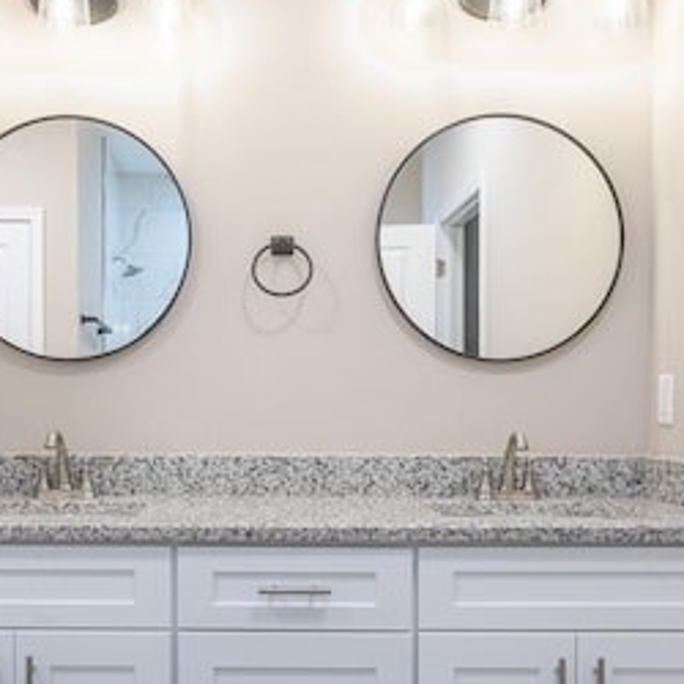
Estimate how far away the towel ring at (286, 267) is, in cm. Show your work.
Edges: (248, 267), (316, 267)
True size ≈ 17.1 cm
Apparent size = 316 − 248 = 68 px
Focal length ≈ 820 px
Depth = focal length × true size ÷ apparent size = 820 × 17.1 ÷ 68 = 206.2 cm
